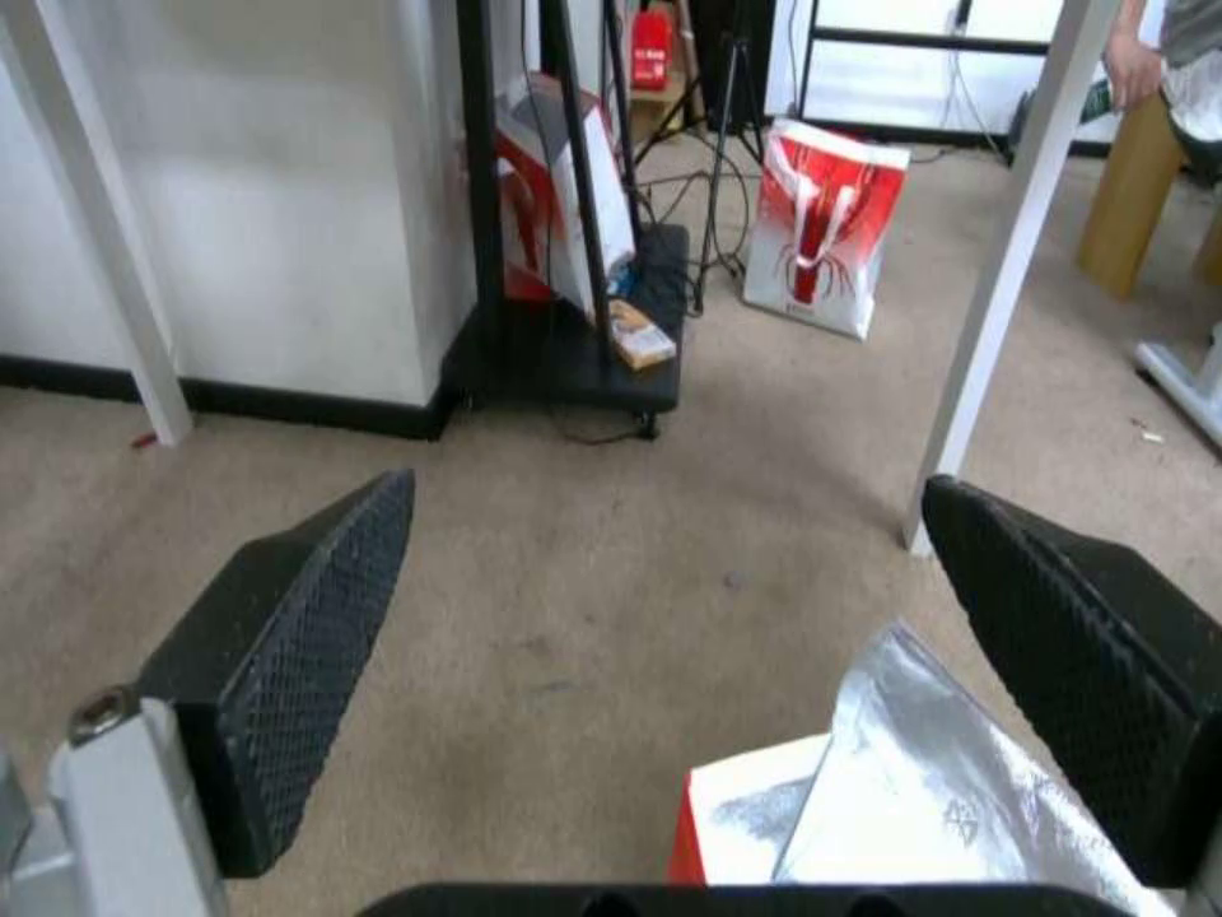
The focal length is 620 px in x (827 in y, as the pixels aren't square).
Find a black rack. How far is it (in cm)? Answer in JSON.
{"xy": [519, 352], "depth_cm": 112.1}
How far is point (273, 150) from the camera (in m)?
0.877
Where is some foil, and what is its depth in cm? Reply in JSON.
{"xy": [923, 794], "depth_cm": 40.3}
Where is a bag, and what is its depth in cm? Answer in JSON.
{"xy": [829, 186], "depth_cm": 128.7}
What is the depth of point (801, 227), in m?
1.323
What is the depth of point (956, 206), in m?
2.090
